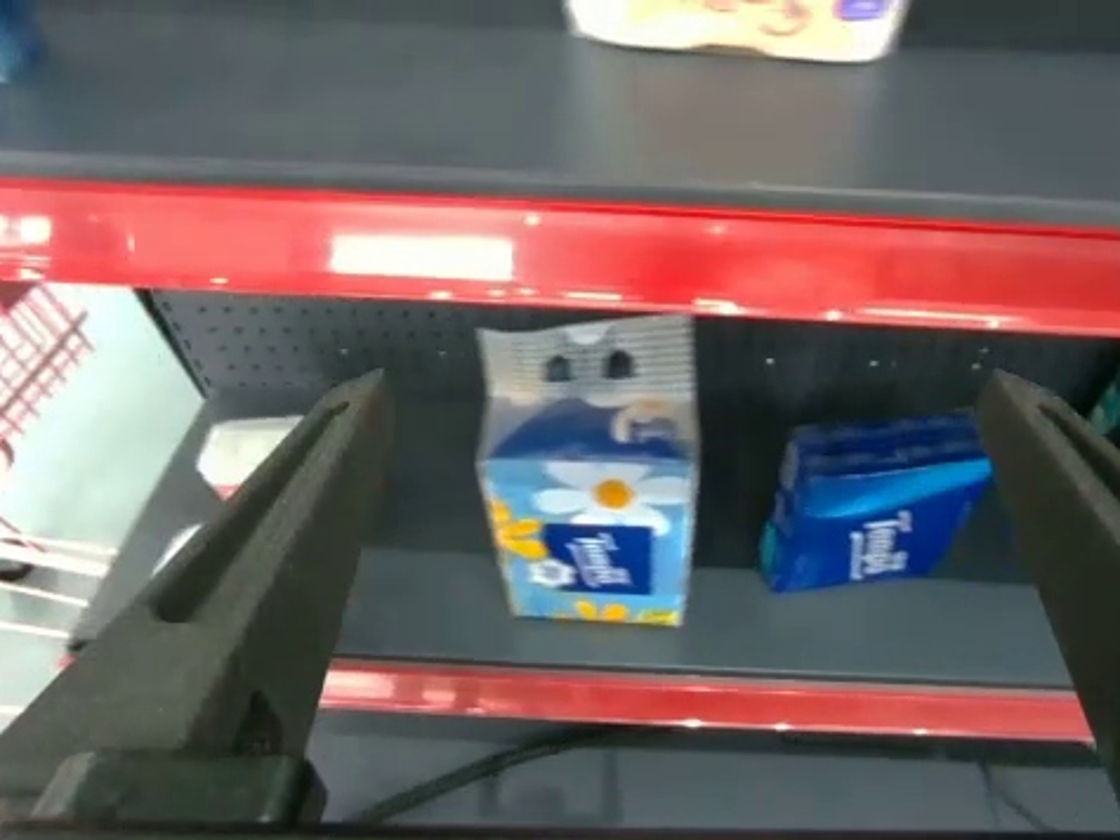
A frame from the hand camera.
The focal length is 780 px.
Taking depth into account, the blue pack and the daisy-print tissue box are 0.23m apart.
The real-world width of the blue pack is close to 0.16m.
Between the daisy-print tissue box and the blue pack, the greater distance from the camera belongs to the blue pack.
